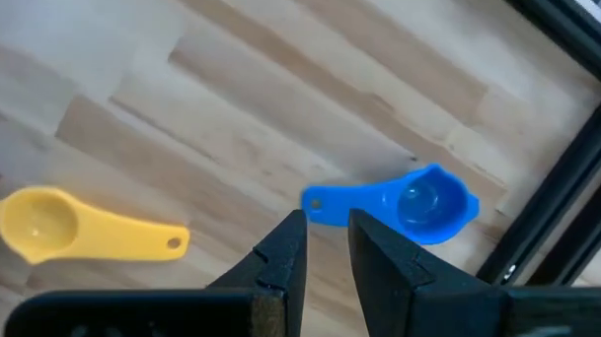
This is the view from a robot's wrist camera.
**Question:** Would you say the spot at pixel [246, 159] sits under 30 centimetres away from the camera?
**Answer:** Yep.

